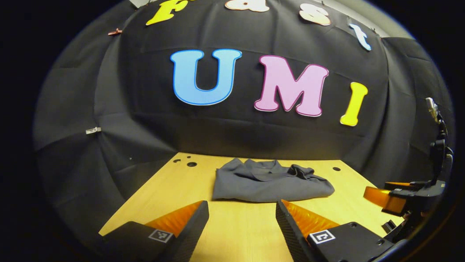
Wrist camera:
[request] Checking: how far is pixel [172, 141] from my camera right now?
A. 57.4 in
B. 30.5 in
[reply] B. 30.5 in
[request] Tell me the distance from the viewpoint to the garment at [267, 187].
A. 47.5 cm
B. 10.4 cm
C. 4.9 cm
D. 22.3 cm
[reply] A. 47.5 cm
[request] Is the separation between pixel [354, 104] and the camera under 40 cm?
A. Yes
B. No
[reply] B. No
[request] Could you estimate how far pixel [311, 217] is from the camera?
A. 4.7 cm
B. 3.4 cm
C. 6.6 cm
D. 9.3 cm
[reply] D. 9.3 cm
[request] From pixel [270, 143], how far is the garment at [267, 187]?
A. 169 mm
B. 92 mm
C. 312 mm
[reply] C. 312 mm
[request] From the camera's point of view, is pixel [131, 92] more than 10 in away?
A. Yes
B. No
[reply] A. Yes
